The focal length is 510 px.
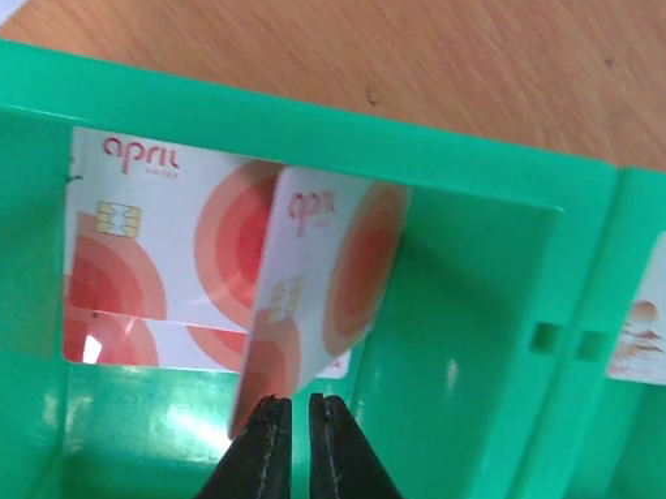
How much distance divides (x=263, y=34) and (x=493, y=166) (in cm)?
9.0

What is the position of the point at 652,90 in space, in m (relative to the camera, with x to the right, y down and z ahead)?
(0.109, -0.054, 0.180)

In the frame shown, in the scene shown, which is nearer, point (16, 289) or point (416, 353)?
point (16, 289)

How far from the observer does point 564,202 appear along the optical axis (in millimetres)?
95

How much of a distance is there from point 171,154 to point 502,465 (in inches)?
4.23

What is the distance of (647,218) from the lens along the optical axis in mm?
99

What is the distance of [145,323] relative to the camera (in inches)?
5.65

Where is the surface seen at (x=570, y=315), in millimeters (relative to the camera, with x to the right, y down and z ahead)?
(46, 13, 101)

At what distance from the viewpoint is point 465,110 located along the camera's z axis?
0.168m

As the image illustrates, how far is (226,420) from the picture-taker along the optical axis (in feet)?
0.588

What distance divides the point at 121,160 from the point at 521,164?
97mm

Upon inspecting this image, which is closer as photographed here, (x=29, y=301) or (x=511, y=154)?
(x=511, y=154)

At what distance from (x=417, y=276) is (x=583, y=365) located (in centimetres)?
5.3

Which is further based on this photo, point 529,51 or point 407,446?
point 529,51

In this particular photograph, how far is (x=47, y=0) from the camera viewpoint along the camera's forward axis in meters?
0.134

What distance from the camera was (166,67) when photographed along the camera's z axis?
0.145 metres

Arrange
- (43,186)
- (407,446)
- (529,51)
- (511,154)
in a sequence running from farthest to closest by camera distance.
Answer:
1. (529,51)
2. (407,446)
3. (43,186)
4. (511,154)

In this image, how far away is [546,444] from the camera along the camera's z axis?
10.9 centimetres

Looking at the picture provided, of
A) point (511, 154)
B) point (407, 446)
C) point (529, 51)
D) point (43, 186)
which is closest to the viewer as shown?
point (511, 154)

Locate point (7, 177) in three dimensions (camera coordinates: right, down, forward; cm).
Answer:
(-6.1, -1.3, 9.1)

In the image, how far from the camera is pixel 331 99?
158mm

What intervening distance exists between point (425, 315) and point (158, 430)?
4.06 inches

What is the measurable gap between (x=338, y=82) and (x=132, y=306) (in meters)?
0.091
